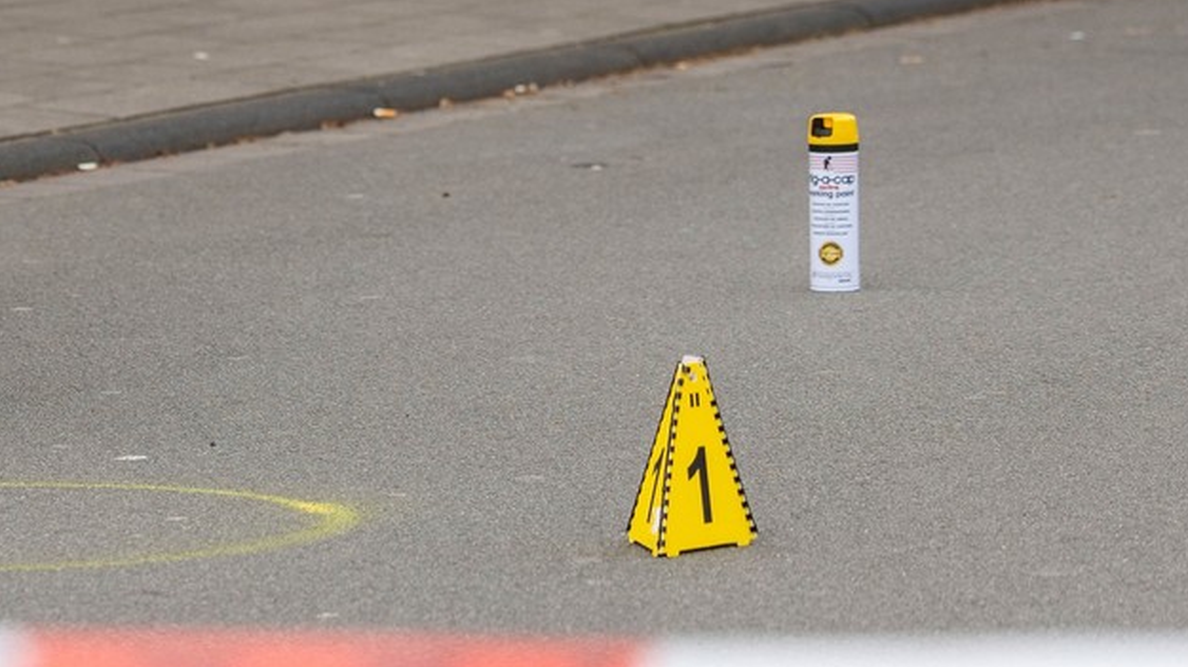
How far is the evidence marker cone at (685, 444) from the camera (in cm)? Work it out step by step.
Opposite edges: (687, 355), (741, 545)
True span ≈ 24.0 cm
Span in pixels = sqrt((741 - 687)^2 + (545 - 355)^2) = 198 px
Focal length ≈ 4630 px
Depth = focal length * true span / span in pixels = 4630 * 24.0 / 198 = 561.2 cm
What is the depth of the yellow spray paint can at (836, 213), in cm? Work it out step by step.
Opposite edges: (833, 112), (833, 292)
True span ≈ 28.4 cm
Span in pixels = 292 - 112 = 180 px
Depth = focal length * true span / span in pixels = 4630 * 28.4 / 180 = 730.5 cm
